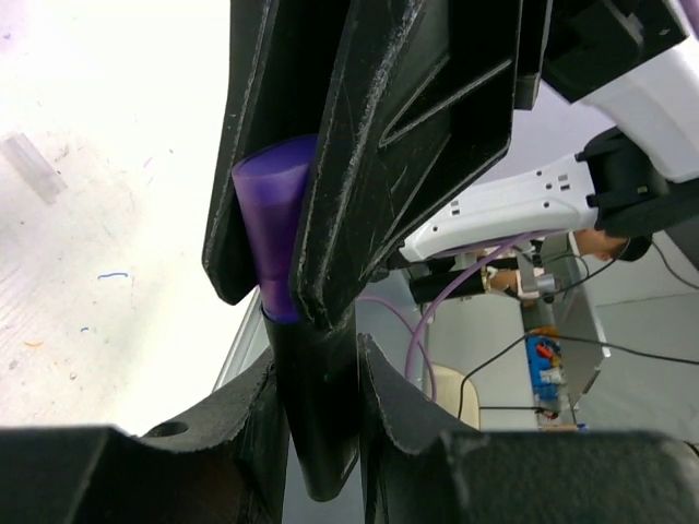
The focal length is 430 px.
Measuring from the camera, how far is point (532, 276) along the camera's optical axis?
908mm

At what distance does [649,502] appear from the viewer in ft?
0.100

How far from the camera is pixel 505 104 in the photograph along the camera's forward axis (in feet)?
0.373

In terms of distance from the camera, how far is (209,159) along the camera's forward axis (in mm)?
437

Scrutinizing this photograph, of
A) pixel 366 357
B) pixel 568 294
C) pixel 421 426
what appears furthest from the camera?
pixel 568 294

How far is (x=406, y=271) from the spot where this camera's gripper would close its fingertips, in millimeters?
899

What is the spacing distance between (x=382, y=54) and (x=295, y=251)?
3.8 centimetres

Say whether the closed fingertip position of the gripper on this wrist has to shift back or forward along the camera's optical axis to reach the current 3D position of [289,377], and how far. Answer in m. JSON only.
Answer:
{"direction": "back", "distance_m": 0.048}

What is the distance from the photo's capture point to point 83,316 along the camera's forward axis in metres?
0.286

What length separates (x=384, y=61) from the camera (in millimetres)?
75

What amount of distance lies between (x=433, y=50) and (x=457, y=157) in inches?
1.09

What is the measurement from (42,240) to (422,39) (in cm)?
28.1

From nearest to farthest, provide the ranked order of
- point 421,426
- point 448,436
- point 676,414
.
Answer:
point 448,436 < point 421,426 < point 676,414

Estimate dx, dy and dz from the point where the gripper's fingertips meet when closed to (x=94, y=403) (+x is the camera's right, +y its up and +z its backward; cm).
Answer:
(-16.7, -6.8, -13.4)

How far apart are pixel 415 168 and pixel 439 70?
0.025 meters

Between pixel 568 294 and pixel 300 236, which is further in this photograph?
pixel 568 294

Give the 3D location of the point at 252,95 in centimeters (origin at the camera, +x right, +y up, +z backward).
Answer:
(-2.0, 3.3, -8.2)

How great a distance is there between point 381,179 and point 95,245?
0.289m

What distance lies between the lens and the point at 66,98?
0.990 ft

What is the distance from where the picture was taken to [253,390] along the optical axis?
9.0cm

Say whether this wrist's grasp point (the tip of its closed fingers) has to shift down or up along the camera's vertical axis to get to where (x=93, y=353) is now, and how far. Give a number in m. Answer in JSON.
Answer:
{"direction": "down", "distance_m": 0.035}

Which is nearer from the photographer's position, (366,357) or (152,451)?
(152,451)

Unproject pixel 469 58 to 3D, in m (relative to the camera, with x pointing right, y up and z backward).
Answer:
(0.029, 0.053, -0.107)

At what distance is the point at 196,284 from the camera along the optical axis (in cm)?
38.9

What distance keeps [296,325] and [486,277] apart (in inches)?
36.10

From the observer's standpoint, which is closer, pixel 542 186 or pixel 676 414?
pixel 542 186

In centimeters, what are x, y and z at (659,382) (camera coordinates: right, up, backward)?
(178.6, -69.1, -248.2)
